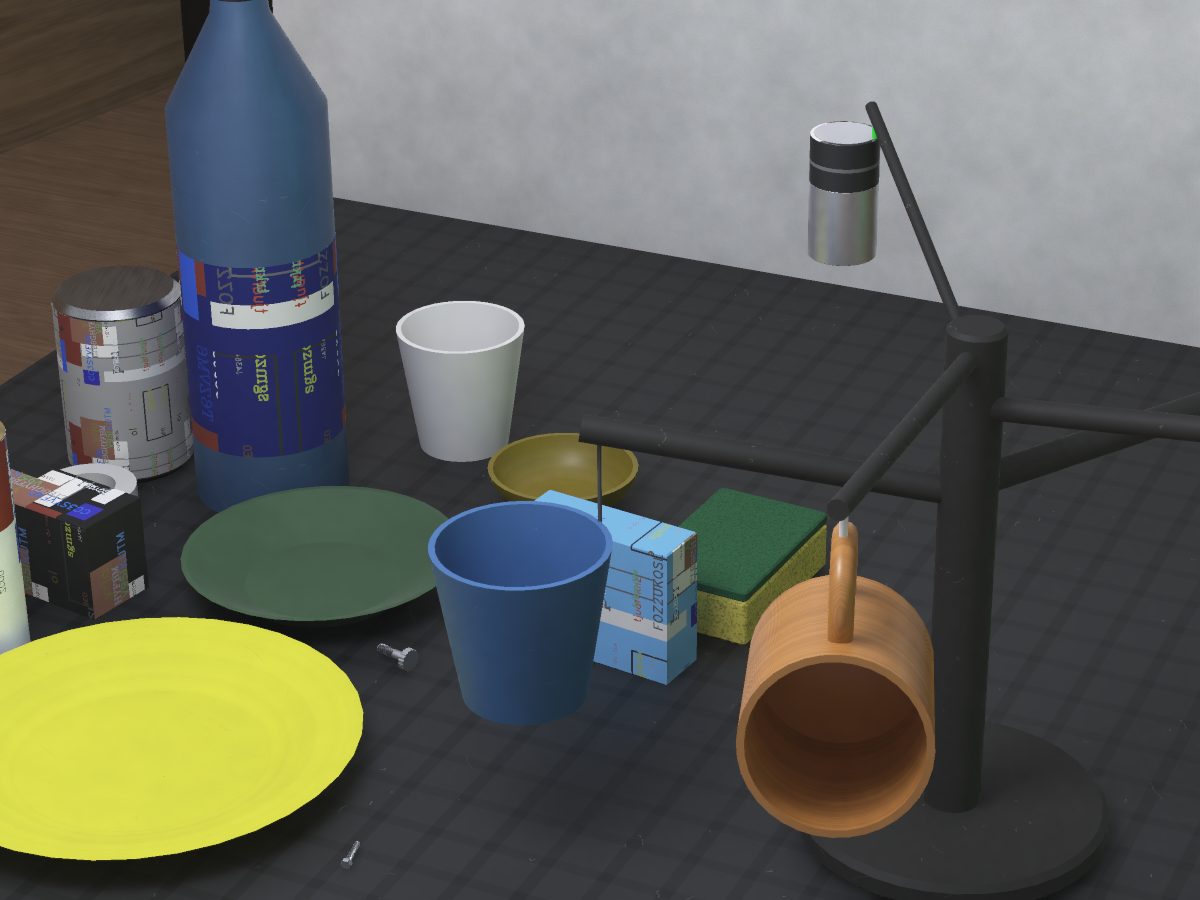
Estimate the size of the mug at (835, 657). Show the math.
Physical size ≈ 11.7 cm
Endpoints: (835, 526), (835, 837)
Size in pixels = 837 - 526 = 311 px
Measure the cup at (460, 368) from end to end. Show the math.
Physical size ≈ 9.8 cm
Endpoints: (460, 301), (460, 461)
Size in pixels = 461 - 301 = 160 px
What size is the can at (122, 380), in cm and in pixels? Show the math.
Physical size ≈ 12.0 cm
Endpoints: (113, 266), (130, 471)
Size in pixels = √((130 - 113)² + (471 - 266)²) = 206 px
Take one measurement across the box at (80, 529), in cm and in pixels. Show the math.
Physical size ≈ 7.9 cm
Endpoints: (74, 475), (91, 618)
Size in pixels = √((91 - 74)² + (618 - 475)²) = 144 px
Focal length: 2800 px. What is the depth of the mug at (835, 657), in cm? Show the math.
Depth = focal length · physical size / size in pixels = 2800 · 11.7 / 311 = 105.3 cm
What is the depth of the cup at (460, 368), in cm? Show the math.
Depth = focal length · physical size / size in pixels = 2800 · 9.8 / 160 = 171.5 cm
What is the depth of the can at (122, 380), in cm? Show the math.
Depth = focal length · physical size / size in pixels = 2800 · 12.0 / 206 = 163.1 cm
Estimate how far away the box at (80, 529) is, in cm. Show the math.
Depth = focal length · physical size / size in pixels = 2800 · 7.9 / 144 = 153.6 cm
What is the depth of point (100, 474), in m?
1.598
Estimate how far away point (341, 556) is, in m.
1.538
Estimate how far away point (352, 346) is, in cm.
179.5
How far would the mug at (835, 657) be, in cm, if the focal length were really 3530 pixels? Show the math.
Depth = focal length · physical size / size in pixels = 3530 · 11.7 / 311 = 132.8 cm
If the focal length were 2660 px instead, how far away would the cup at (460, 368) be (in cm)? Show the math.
Depth = focal length · physical size / size in pixels = 2660 · 9.8 / 160 = 162.9 cm
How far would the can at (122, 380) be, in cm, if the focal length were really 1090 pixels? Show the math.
Depth = focal length · physical size / size in pixels = 1090 · 12.0 / 206 = 63.5 cm
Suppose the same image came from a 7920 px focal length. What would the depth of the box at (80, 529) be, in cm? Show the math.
Depth = focal length · physical size / size in pixels = 7920 · 7.9 / 144 = 434.5 cm
